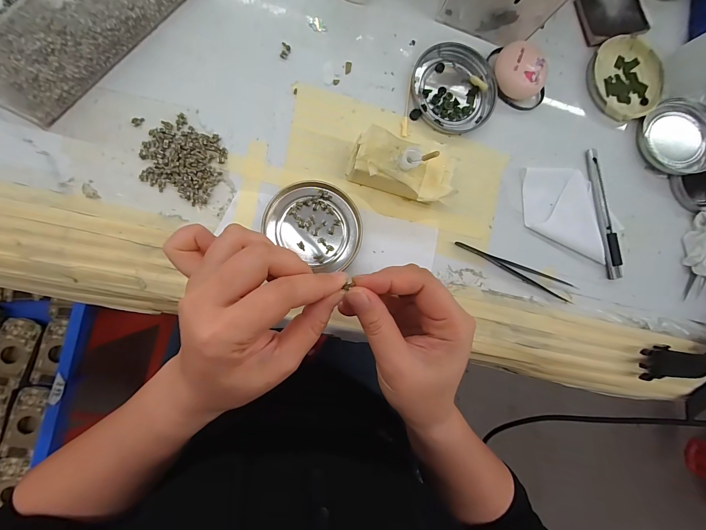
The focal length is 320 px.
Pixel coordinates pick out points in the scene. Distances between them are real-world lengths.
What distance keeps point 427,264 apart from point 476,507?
20.7 cm

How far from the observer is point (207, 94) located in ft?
0.84

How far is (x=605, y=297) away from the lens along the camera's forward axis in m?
0.31

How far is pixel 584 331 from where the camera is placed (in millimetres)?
295

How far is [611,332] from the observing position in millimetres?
299

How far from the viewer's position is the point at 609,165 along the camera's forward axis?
312 mm

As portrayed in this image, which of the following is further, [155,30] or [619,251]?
[619,251]

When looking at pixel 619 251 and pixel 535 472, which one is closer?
pixel 619 251

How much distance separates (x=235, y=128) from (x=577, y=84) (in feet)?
1.09

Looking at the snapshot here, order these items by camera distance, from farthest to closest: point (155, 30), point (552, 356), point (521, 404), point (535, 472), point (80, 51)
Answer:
1. point (535, 472)
2. point (521, 404)
3. point (552, 356)
4. point (155, 30)
5. point (80, 51)

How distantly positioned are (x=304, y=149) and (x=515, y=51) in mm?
205

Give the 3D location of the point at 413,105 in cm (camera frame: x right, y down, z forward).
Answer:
(5.4, -14.2, 28.0)

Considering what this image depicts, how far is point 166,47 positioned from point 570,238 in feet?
1.27

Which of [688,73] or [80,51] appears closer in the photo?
[80,51]

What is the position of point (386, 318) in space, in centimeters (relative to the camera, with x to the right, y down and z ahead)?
(2.0, 3.3, 19.4)

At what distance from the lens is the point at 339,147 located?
0.891ft

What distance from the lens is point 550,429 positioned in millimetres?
1287

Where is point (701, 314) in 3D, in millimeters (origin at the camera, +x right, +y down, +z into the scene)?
(357, 51, 323)

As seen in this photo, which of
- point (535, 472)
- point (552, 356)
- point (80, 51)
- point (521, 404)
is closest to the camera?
point (80, 51)

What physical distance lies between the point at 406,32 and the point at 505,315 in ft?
0.90

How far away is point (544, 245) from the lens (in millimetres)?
293

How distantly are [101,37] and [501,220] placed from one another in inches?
13.61

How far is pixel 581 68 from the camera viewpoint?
1.028 ft
